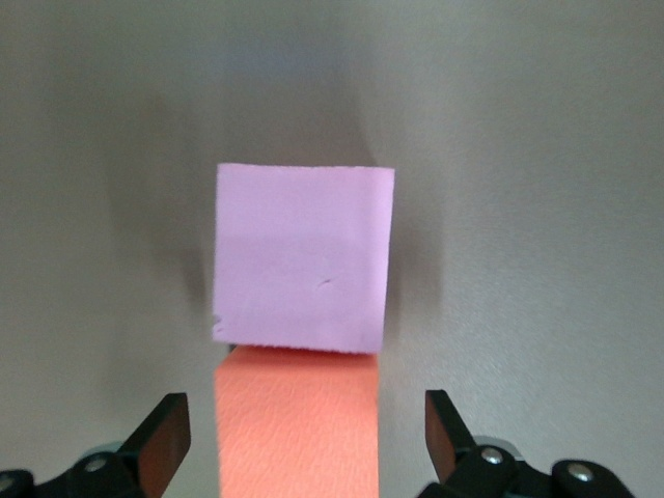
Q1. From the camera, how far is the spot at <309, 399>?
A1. 13.8 cm.

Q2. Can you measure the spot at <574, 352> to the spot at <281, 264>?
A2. 14.8 cm.

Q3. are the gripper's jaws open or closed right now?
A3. open

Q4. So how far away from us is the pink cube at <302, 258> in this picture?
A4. 13.5 cm.

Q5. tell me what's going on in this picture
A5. a light purple block and an orange block sit right up against each other on a plain grey surface. two black gripper fingers come in from the bottom corners, and there are soft shadows around the blocks.

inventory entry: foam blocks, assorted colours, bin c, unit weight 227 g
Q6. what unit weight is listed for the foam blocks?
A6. 227 g

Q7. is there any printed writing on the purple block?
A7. no, there's no printed writing on it.

